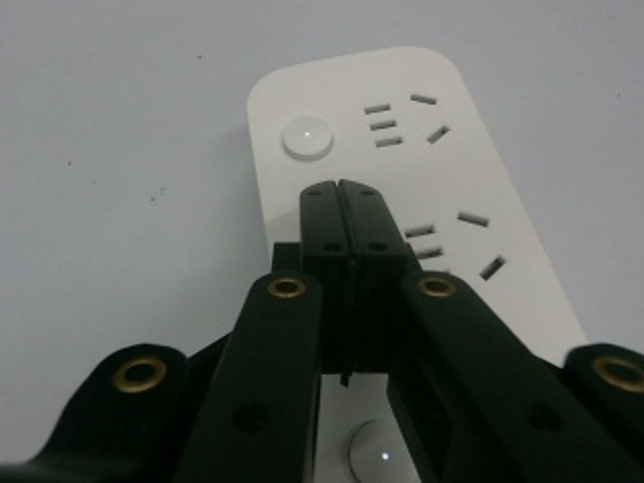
- From this vantage point, how far off is the round button located at (x=306, y=137), in cm? Return JSON.
- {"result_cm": 12.7}
- Which one is closer up, pixel (x=548, y=121) or pixel (x=113, y=345)? Return JSON.
- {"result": "pixel (x=113, y=345)"}
- Estimate depth: pixel (x=337, y=240). (in cm) Return JSON.
- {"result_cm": 8.4}
- Compute the norm of the vector from pixel (x=168, y=335) to the round button located at (x=306, y=137). (in cm) Return JSON.
- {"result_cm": 7.5}
- Can you measure pixel (x=548, y=121) to pixel (x=27, y=43), in cm? Return JSON.
- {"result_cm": 23.3}
- Is the distance from the camera to pixel (x=630, y=306) smaller than the distance from the camera to pixel (x=27, y=43)? Return JSON.
- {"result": true}
- Tell me the distance between pixel (x=113, y=345) and pixel (x=630, y=306). (in cm) Return JSON.
- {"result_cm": 16.1}
